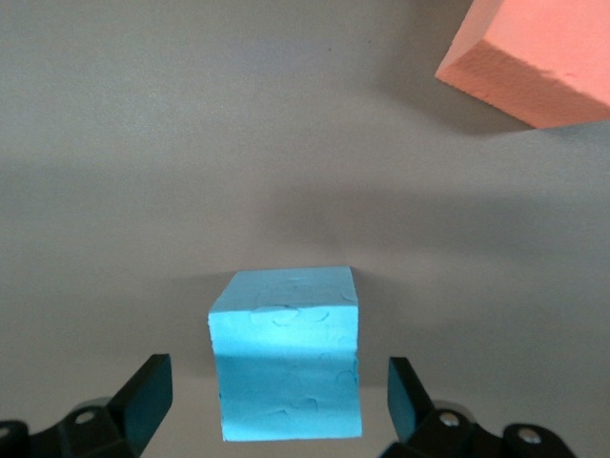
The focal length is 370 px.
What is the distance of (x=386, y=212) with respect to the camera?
19.8 centimetres

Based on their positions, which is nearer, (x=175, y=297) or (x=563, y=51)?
(x=563, y=51)

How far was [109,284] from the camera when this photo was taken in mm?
213

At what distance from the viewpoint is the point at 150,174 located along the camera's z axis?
0.200 meters

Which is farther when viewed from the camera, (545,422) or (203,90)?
(545,422)

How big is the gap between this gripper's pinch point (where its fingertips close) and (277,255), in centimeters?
6.2

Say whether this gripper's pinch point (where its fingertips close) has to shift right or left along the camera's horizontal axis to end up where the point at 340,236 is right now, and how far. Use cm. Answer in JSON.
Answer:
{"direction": "right", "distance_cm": 2.9}

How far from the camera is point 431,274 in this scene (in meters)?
0.203

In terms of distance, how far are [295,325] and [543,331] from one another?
15.0cm

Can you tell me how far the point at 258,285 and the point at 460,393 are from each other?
0.450 feet

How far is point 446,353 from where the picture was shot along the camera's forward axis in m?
0.211

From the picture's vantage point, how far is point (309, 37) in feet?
0.601

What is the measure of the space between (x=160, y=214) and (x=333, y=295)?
0.109 meters

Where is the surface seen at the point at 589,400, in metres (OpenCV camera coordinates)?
(0.163, 0.098, 0.211)

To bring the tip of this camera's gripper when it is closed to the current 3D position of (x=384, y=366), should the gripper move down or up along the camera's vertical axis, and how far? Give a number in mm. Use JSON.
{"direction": "down", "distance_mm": 20}

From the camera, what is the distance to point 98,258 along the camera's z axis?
0.692ft

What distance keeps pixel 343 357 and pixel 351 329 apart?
1.2 centimetres

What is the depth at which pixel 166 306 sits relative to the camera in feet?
0.702

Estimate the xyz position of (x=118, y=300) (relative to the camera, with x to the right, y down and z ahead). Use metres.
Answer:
(-0.111, 0.041, 0.215)

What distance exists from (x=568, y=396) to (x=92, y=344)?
283 mm

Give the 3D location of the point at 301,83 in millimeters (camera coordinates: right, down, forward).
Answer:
(-3, -75, 188)

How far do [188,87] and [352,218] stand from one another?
0.110 meters

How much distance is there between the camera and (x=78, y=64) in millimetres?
191

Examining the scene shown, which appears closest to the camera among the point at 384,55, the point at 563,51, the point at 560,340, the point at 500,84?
the point at 563,51

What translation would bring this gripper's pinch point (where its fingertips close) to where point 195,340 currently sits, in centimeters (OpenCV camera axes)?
(-5.5, 0.5, 5.3)

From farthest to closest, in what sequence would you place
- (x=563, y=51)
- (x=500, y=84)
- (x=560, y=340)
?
(x=560, y=340) > (x=500, y=84) > (x=563, y=51)

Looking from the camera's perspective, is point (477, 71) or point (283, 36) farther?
point (283, 36)
